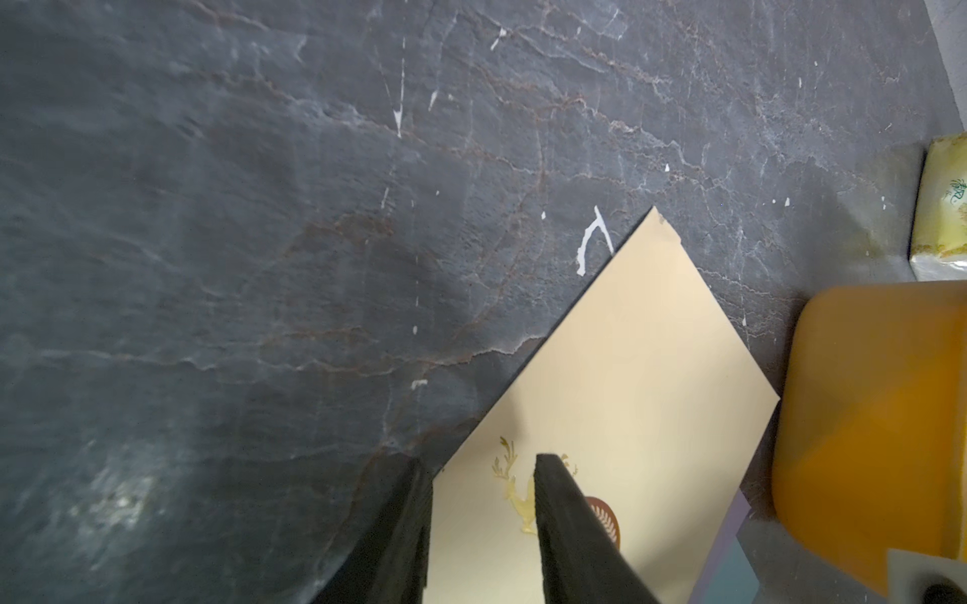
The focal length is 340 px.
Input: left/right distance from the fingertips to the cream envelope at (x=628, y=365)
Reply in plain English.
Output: Relative to the jaws, the side-to-side position of the cream envelope at (x=628, y=365) is 58 millimeters right.
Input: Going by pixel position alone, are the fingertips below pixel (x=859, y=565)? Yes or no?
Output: No.
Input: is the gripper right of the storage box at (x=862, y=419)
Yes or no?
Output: no
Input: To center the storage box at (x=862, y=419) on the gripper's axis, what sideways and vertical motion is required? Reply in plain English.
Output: To line the gripper up with the storage box at (x=862, y=419) in its own frame, it should move 168 millimeters right and 27 millimeters down.
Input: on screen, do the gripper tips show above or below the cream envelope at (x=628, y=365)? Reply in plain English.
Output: In the photo, the gripper tips are below the cream envelope at (x=628, y=365).
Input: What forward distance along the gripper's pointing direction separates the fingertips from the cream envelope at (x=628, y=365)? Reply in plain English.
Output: Along the gripper's pointing direction, the cream envelope at (x=628, y=365) lies ahead of the fingertips by 45 millimeters.
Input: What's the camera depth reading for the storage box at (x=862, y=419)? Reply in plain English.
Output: The z-distance from the camera to the storage box at (x=862, y=419) is 149 millimeters.
